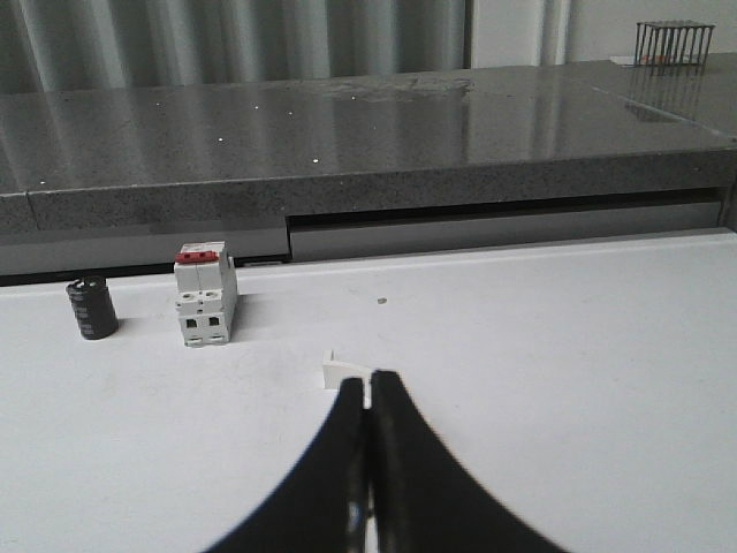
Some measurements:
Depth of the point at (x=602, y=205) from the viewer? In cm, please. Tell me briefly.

59.9 cm or so.

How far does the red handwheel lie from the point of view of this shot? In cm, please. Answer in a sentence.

I don't see the red handwheel anywhere in the frame.

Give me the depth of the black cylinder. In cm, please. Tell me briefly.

Roughly 46.8 cm.

